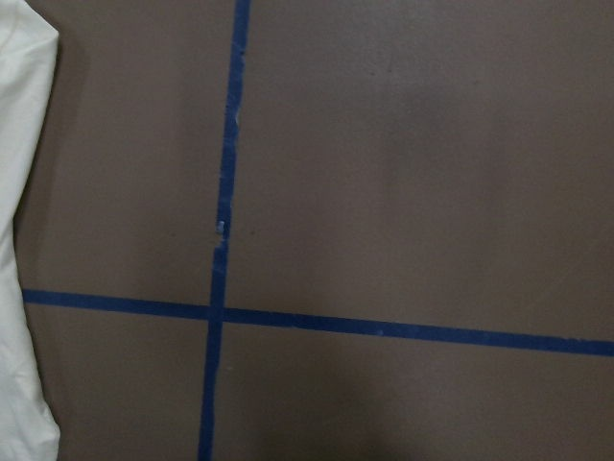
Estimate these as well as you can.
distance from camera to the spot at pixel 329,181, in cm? Approximately 29.5 cm.
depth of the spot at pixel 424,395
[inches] Approximately 11.7 in.
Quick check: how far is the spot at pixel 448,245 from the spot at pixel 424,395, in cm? Approximately 10.2 cm.
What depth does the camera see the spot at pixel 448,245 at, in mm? Approximately 291 mm.
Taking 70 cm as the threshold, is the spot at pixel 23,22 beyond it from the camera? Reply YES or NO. NO.
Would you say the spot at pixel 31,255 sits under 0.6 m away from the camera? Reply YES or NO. YES.
